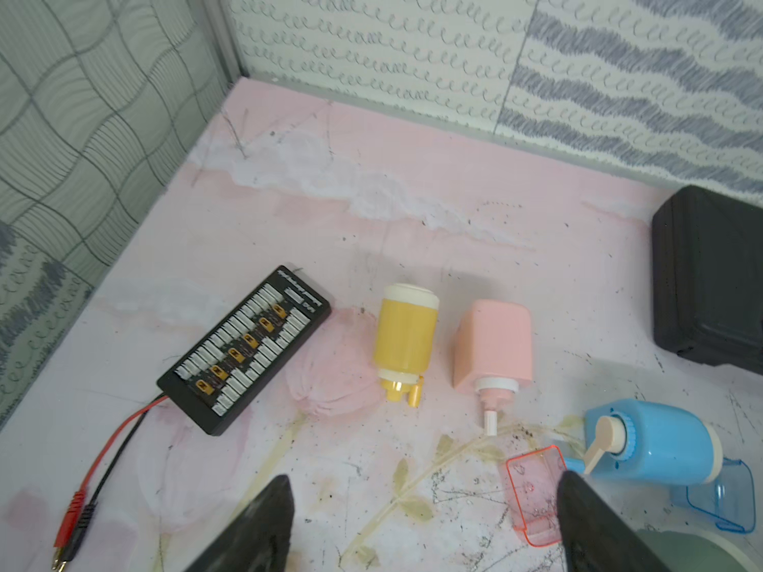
Q1. Measured side to side, is the yellow sharpener larger than 0.78 inches?
A1. Yep.

Q2. Looking at the black connector board, how wide is it? I need it in inches. No need to be exact.
A2. About 3 inches.

Q3. Need to know how long the yellow sharpener is before moving on. I need it in inches. No need to be exact.
A3. About 3 inches.

Q4. Between the yellow sharpener and the black connector board, which is further from where the shot was taken?
A4. The black connector board.

Q5. What's the 3D distance the yellow sharpener at column 403, row 334 to the pink tray at column 534, row 493? I need it in inches. No need to be exact.
A5. About 7 inches.

